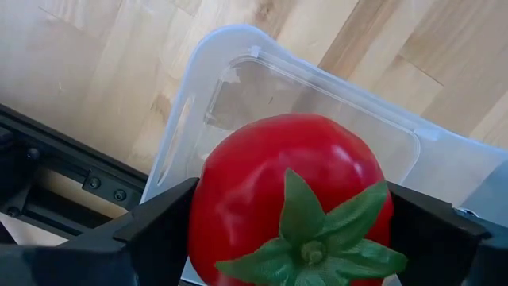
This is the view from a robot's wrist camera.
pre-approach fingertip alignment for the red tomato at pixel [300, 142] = 0 cm to the right, 3 cm up
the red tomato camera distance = 8 cm
